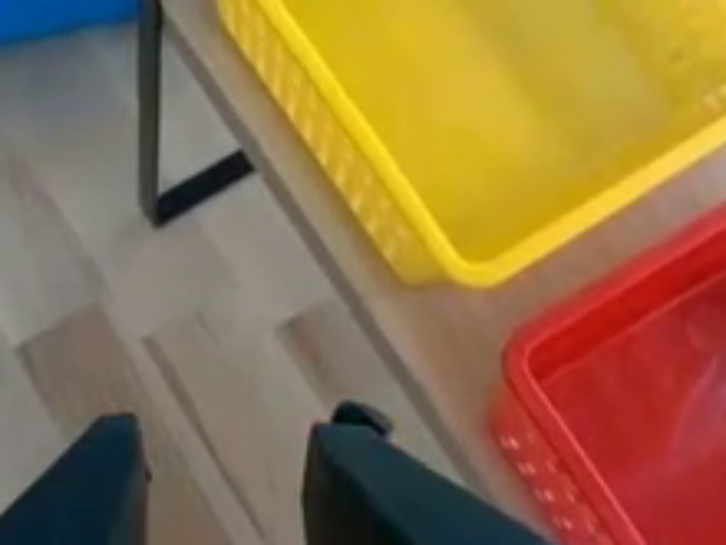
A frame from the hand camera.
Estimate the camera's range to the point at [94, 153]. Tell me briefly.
The depth of the point at [94, 153] is 0.424 metres.
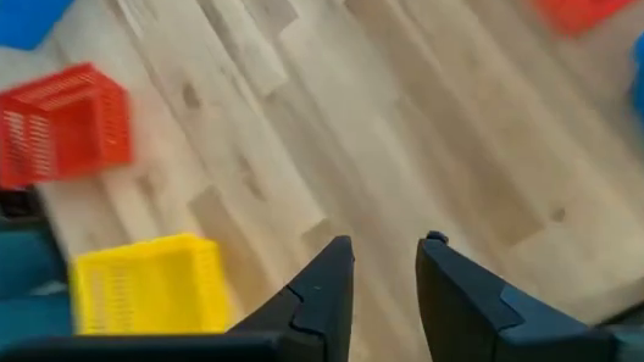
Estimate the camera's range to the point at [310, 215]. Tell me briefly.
The depth of the point at [310, 215] is 0.405 metres.
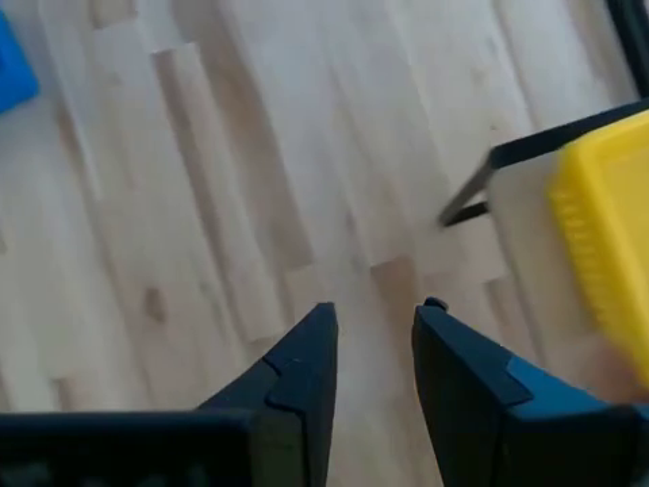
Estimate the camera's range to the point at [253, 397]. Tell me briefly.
The depth of the point at [253, 397] is 0.061 metres.
